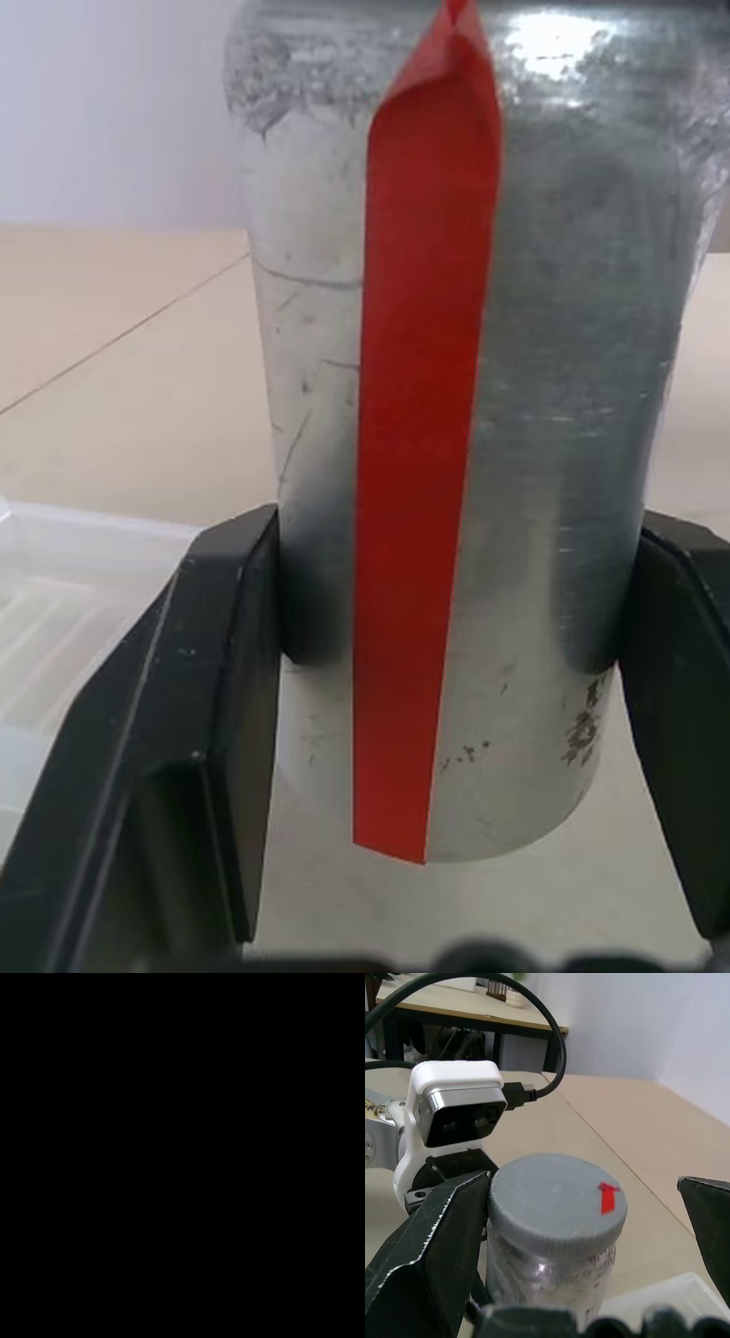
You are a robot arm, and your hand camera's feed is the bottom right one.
### Compute the depth of the lid near column 556, row 1198 in camera coordinates.
3.9 inches.

### What's the depth to the surface at column 392, row 997?
6.2 inches.

### How far does the camera sit from the surface at column 509, row 1249?
3.9 inches.

### Give me the range from the camera to the surface at column 386, row 1159.
9.4 inches.

### What depth would a depth sensor at the camera report for the surface at column 597, row 1286?
4.1 inches.

### Roughly how far is the surface at column 535, row 1299 from the lid near column 556, row 1198 in the actual scene?
1.4 inches.

### Need depth of the surface at column 589, row 1201 from the camera.
3.8 inches.

### Checking: how far is the surface at column 392, row 997 from the surface at column 583, row 1234?
6.1 inches.

